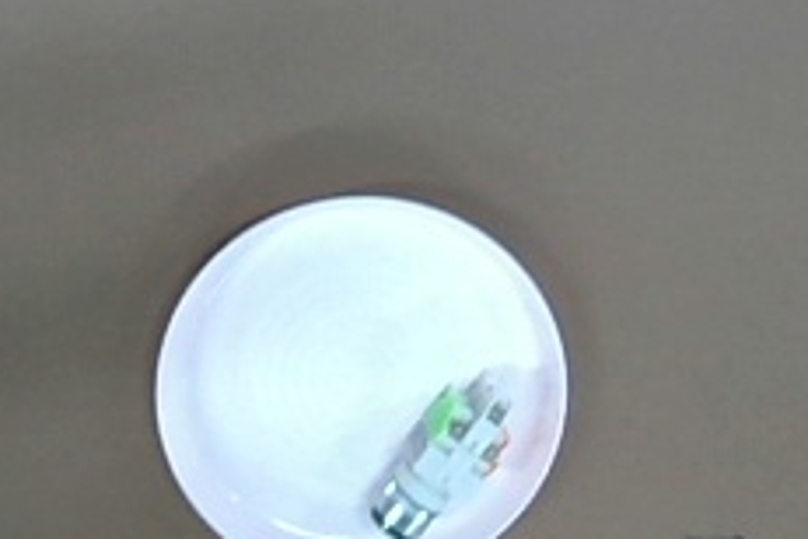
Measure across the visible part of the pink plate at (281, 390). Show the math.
True size ≈ 18.6 cm
Opposite edges: (155, 392), (568, 392)
Apparent size = 568 − 155 = 413 px
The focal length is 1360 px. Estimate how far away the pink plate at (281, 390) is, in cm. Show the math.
Distance from the camera = focal length × true size / apparent size = 1360 × 18.6 / 413 = 61.2 cm
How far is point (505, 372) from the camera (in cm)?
61.8
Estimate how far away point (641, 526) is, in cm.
64.0
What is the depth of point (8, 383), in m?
0.620
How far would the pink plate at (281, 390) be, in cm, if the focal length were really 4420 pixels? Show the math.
Distance from the camera = focal length × true size / apparent size = 4420 × 18.6 / 413 = 199.1 cm
